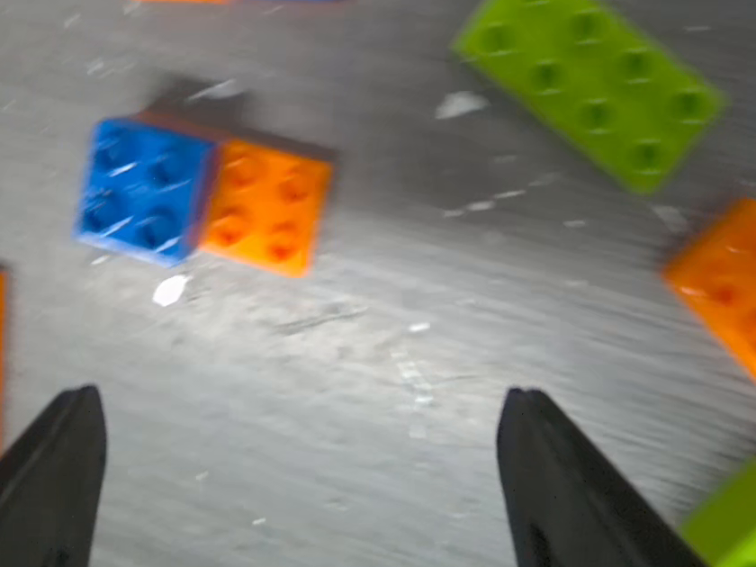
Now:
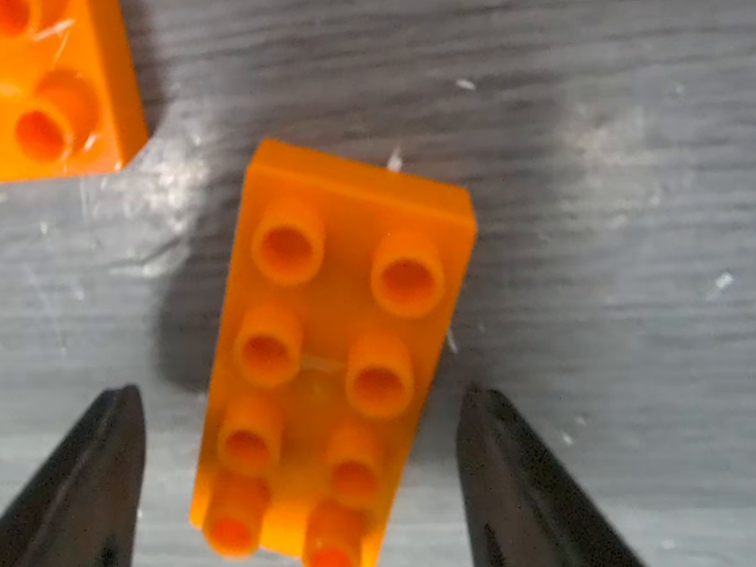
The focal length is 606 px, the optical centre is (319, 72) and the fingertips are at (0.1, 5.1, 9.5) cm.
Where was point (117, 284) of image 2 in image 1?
[253, 332]
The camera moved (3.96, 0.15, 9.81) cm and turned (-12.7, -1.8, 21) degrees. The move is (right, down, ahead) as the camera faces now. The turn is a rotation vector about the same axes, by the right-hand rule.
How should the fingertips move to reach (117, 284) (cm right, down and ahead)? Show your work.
Same point in image 1: (253, 332)
Lens distortion: small
With the camera's turn undone = (253, 332) rotated by (12.7, 1.8, -21) degrees = (343, 190)
Disparity in x = 343 − 117 = 226 px
Pixels from centre = 343 − 319 = 24 px
Depth = (focal length × move right − pixels from centre × move ahead) ÷ disparity = (606 × 3.96 − 24 × 9.81) ÷ 226 = (2399.76 − 235.44) ÷ 226 = 2164.32 ÷ 226 = 9.6 cm
Right of the camera ≈ -3.2 cm
Down from the camera ≈ 3.1 cm
Offset = (right, down, depth) − fingertips = (-3.2, 3.1, 9.6) − (0.1, 5.1, 9.5) = (-3.3, -2.0, 0.1) cm
Is that point where the fingertips would close? maybe
